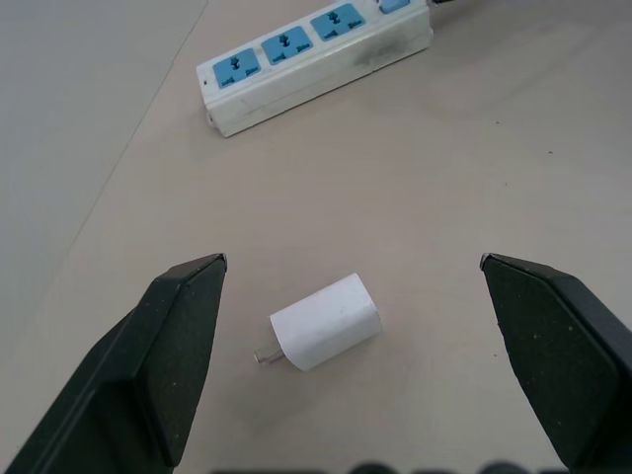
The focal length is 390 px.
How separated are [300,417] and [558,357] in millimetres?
141

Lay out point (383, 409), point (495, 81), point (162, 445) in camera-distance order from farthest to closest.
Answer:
point (495, 81) → point (383, 409) → point (162, 445)

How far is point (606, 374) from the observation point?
0.059 metres

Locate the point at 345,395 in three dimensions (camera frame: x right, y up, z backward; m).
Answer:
(0.014, -0.075, -0.185)

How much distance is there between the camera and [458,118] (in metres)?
0.252

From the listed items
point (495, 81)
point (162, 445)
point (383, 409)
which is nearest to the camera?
point (162, 445)

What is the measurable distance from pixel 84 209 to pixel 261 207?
0.515 feet

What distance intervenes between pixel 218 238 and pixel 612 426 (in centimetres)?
22.7

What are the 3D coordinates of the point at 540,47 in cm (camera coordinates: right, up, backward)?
(15.3, 12.9, -26.1)

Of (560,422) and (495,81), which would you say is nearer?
(560,422)

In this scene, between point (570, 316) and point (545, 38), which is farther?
point (545, 38)

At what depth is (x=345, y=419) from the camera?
0.180m

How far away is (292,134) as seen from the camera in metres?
0.288

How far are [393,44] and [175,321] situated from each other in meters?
0.275

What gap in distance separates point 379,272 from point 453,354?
56mm

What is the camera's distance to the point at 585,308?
6.7 cm

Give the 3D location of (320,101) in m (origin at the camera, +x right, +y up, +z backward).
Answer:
(0.004, 0.105, -0.297)

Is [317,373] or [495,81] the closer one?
[317,373]

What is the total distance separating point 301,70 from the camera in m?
0.279

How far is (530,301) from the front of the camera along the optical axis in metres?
0.080

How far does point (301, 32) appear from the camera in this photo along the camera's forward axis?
288mm

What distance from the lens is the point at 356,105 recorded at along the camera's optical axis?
28.4 centimetres

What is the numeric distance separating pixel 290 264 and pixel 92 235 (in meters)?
0.169
